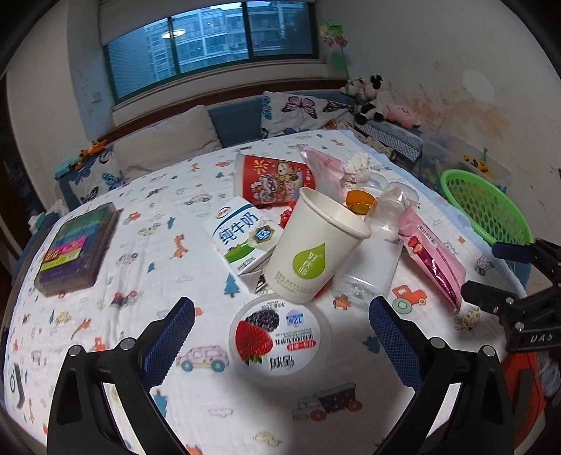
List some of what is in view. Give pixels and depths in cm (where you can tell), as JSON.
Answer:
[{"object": "red noodle cup", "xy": [277, 182], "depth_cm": 29.0}, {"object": "milk carton", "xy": [242, 238], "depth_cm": 22.1}, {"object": "white paper cup", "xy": [316, 245], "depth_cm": 14.8}, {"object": "round yogurt tub", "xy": [279, 336], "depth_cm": 17.1}, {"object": "clear plastic bottle", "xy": [375, 252]}, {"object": "colourful flat box", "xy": [74, 249]}]

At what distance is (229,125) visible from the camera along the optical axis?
1.127 meters

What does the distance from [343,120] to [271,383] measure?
1.361 meters

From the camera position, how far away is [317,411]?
0.434 feet

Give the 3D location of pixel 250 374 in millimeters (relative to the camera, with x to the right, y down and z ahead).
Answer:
(-23, 109, 148)

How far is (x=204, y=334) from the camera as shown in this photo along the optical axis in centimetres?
19.3

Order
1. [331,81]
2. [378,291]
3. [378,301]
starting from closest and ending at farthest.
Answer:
[378,301]
[378,291]
[331,81]

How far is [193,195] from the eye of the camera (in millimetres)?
389

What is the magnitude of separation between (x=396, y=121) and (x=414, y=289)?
124.1 centimetres

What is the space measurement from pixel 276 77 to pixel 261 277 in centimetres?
199.7

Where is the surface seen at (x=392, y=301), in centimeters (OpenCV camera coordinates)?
(11.7, 6.6, 19.6)

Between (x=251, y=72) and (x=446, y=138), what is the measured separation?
1.599 meters

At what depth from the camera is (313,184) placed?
0.298 m

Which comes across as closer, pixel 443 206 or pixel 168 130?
pixel 443 206

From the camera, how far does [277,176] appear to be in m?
0.288

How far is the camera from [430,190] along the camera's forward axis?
32.7 centimetres

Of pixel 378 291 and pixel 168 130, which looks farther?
pixel 168 130

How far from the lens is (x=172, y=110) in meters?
1.183
